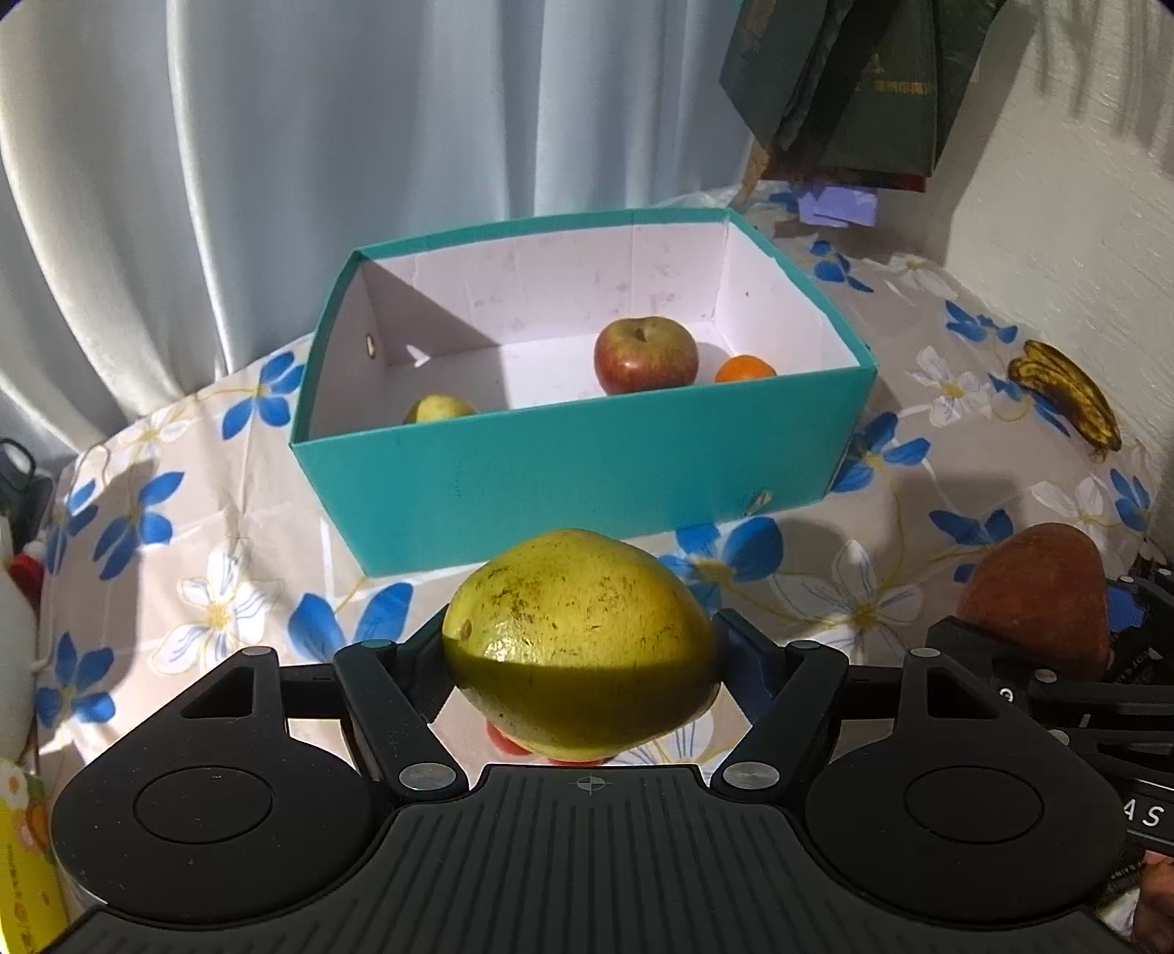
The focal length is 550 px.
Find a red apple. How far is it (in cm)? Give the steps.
Pixel: (644, 354)
Edge pixels: (594, 360), (698, 347)
Size in the image = √((698 − 594)² + (360 − 347)²) = 105 px
Actual size ≈ 7.0 cm
Distance from the camera = focal length × actual size ÷ size in the image = 550 × 7.0 ÷ 105 = 36.7 cm
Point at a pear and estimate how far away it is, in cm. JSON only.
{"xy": [584, 639], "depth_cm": 10.5}
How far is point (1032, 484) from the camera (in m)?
0.333
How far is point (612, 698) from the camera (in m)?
0.103
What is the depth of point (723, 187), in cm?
63.2
